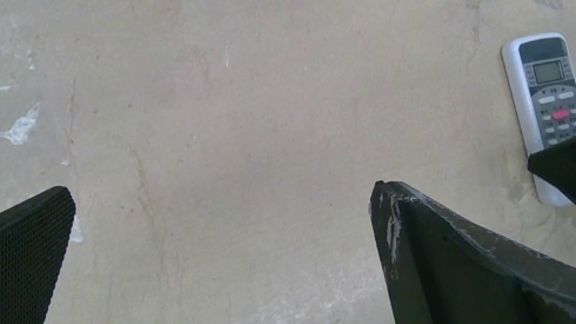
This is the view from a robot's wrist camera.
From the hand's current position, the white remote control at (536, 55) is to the right.
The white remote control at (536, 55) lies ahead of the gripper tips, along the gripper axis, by 21.1 cm.
